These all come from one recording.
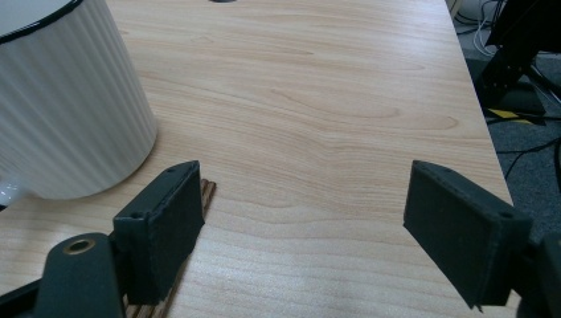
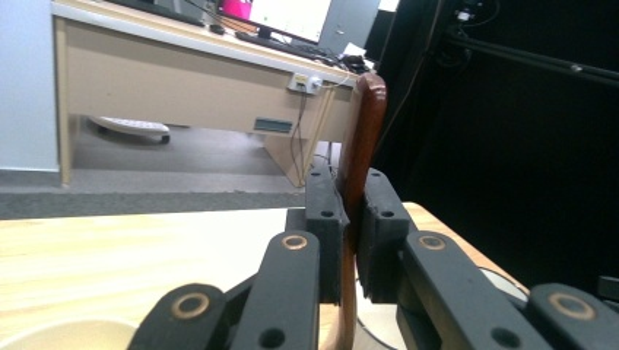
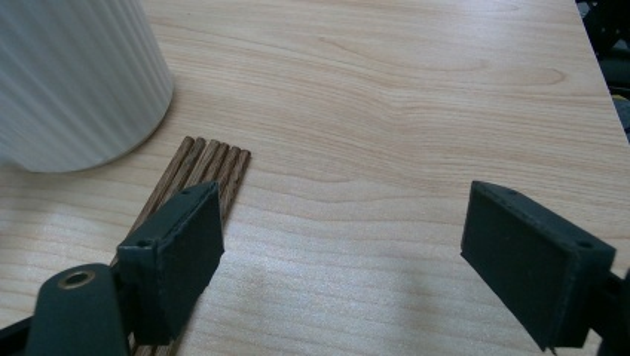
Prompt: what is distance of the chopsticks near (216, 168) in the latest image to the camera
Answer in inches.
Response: 5.7

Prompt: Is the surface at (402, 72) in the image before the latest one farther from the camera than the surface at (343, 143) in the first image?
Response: yes

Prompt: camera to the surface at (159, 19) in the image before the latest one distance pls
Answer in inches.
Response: 51.9

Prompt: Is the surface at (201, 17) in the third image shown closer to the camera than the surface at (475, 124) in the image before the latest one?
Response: yes

